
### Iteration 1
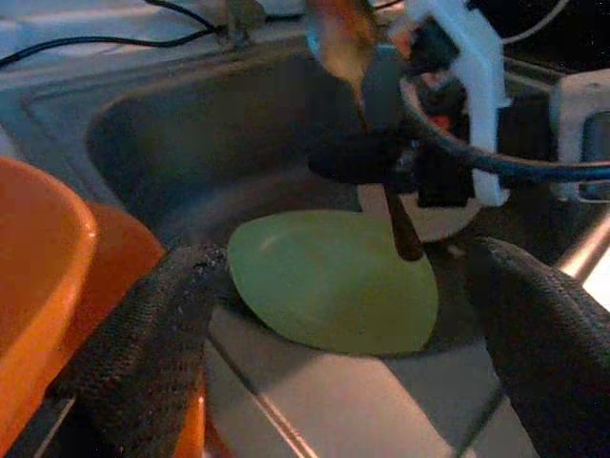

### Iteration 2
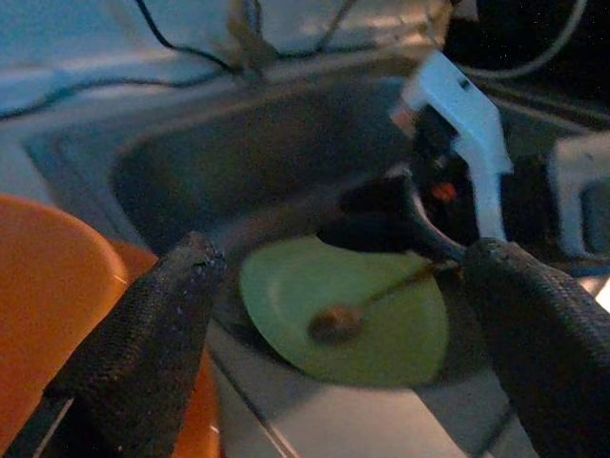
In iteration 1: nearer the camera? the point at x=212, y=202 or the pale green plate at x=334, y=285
the pale green plate at x=334, y=285
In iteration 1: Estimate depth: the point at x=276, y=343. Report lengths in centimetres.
16.9 cm
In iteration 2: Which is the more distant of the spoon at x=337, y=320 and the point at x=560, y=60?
the point at x=560, y=60
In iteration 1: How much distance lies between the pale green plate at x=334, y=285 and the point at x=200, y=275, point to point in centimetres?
31.1 cm
